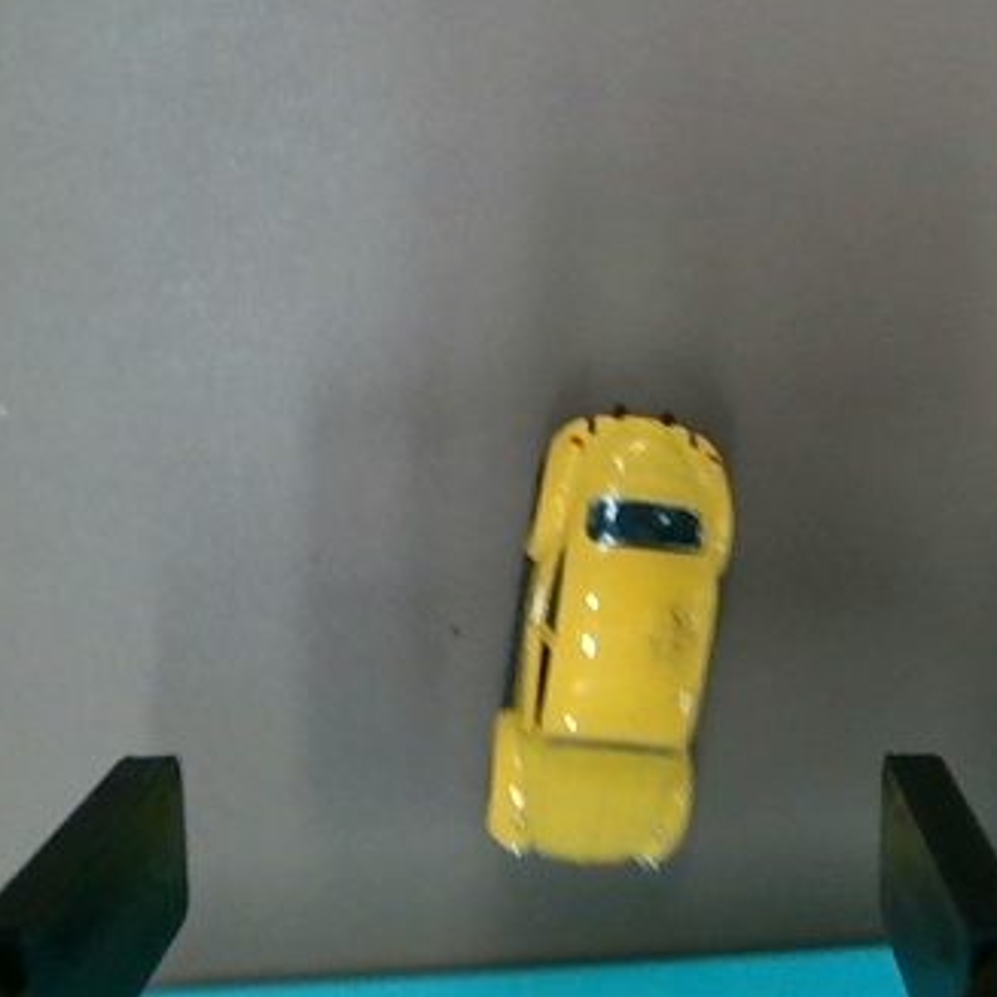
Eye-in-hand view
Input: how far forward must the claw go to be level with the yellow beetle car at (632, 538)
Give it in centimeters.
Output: Approx. 9.5 centimeters.
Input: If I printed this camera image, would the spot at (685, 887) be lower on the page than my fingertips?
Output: Yes.
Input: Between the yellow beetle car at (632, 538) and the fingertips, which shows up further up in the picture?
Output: The yellow beetle car at (632, 538) is further up in the picture.
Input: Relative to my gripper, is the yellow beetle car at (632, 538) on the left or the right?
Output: That's right.
